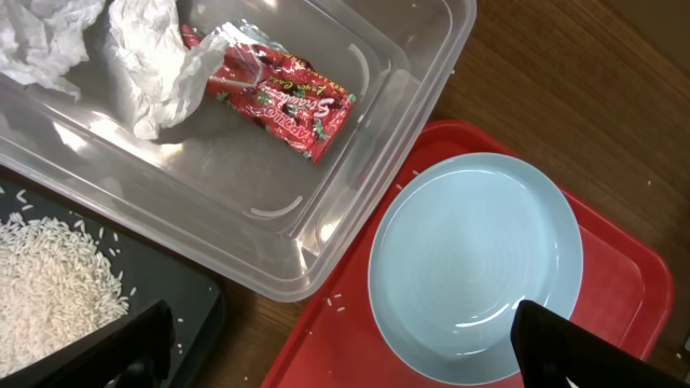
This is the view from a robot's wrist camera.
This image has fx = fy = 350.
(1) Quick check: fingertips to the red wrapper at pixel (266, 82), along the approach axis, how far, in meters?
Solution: roughly 0.172m
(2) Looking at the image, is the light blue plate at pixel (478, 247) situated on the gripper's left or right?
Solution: right
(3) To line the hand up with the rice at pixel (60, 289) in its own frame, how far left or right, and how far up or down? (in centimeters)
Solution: 19.6cm left / 9.1cm down
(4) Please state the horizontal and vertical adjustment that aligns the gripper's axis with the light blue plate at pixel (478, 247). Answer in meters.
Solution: 0.111m right / 0.096m down
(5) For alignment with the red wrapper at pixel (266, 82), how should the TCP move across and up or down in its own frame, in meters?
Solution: 0.053m left / 0.037m up
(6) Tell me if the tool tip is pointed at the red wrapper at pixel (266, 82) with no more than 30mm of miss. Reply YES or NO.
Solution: NO
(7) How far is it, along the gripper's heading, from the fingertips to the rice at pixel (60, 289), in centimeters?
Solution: roughly 11.4cm
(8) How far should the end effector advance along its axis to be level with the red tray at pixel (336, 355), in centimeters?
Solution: roughly 12.2cm
